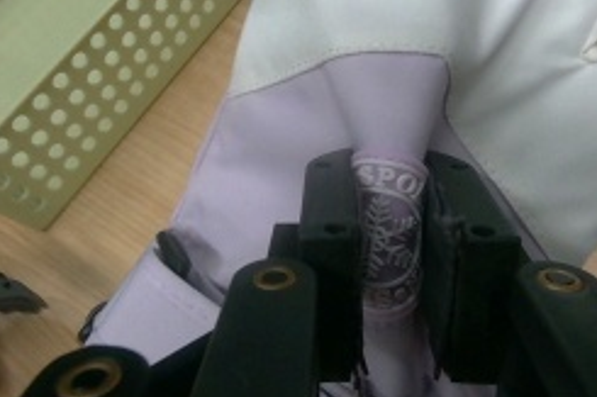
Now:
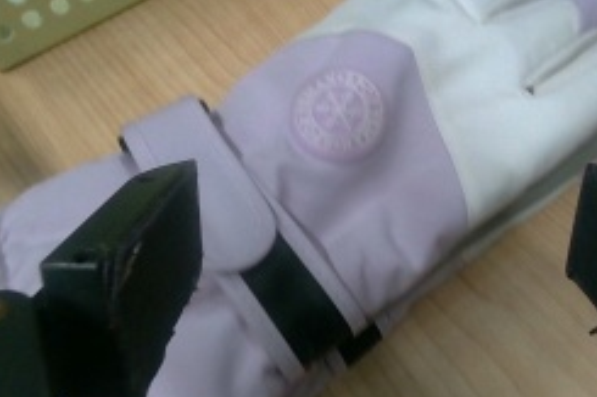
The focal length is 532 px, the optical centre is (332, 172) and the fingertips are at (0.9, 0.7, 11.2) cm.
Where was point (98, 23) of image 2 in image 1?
[104, 160]
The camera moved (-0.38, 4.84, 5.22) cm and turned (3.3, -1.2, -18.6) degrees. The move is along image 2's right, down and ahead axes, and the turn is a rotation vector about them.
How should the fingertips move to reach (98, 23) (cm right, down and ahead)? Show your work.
Same point in image 1: (104, 160)
Lens distortion: small
With the camera's turn undone = (104, 160) rotated by (-3.3, 1.2, 18.6) degrees = (128, 121)
Parallax in y = 121 − 23 = 98 px
Pixels from centre = 121 − 172 = -51 px
Depth = (focal length × move down − pixels from centre × move ahead) ÷ parallax = (532 × 4.84 − (-51) × 5.22) ÷ 98 = (2574.88 − (-266.22)) ÷ 98 = 2841.1 ÷ 98 = 29.0 cm
Right of the camera ≈ -12.9 cm
Down from the camera ≈ -8.2 cm
From the fingertips = (right, down, depth) − fingertips = (-12.9, -8.2, 29.0) − (0.9, 0.7, 11.2) = (-13.8, -8.9, 17.8) cm
Would the fingertips close on that exact spot? no
